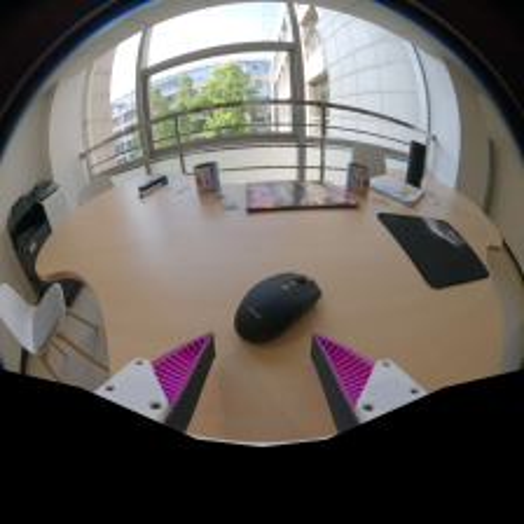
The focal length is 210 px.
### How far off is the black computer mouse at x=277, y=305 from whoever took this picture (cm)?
20.2 centimeters

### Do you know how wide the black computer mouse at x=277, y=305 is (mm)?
54 millimeters

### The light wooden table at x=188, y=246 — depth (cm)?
35.3 centimeters

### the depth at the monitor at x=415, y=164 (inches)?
23.6 inches

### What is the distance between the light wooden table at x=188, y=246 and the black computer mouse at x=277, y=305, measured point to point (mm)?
223 millimeters

